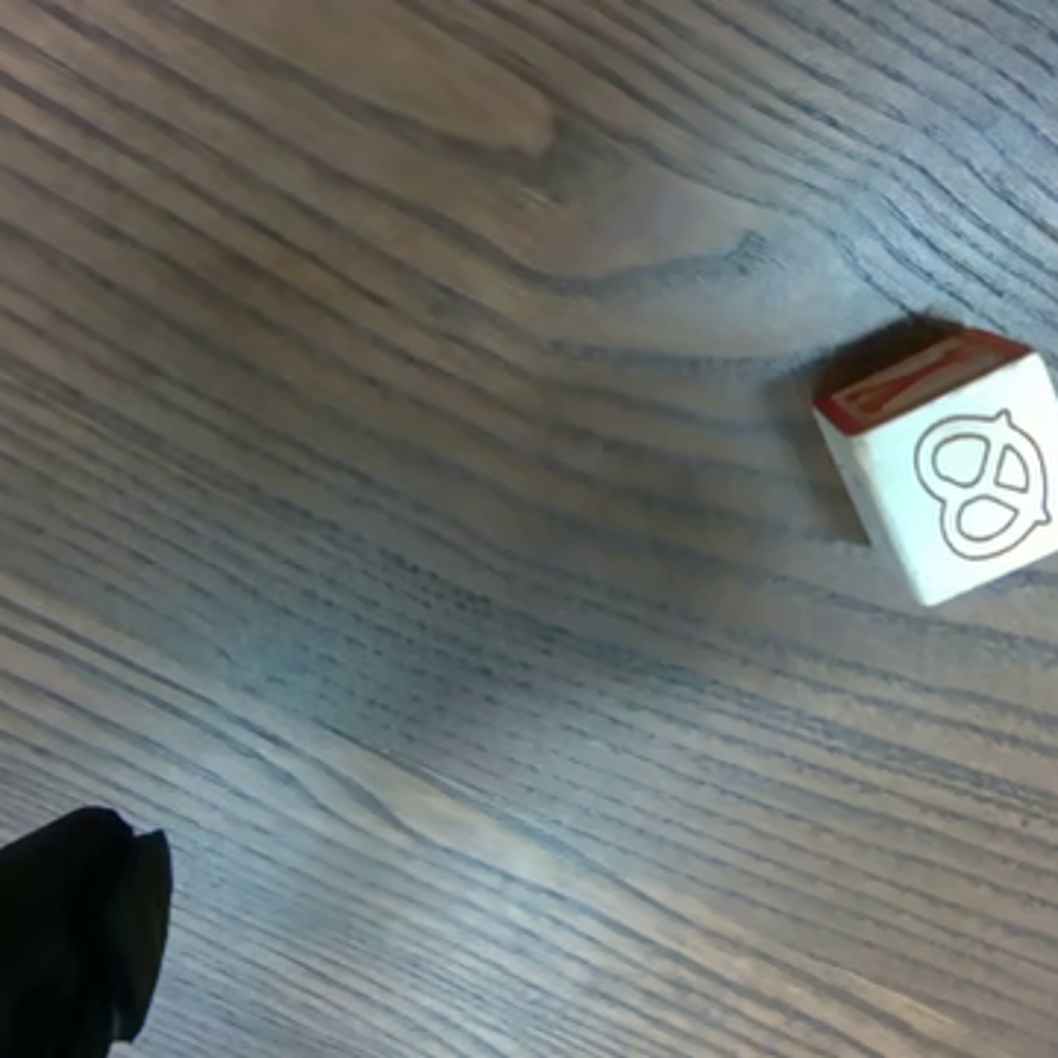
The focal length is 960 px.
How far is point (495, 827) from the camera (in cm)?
19.6
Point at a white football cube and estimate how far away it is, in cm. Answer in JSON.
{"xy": [944, 430], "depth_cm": 13.8}
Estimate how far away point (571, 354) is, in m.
0.166
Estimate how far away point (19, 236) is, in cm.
16.1
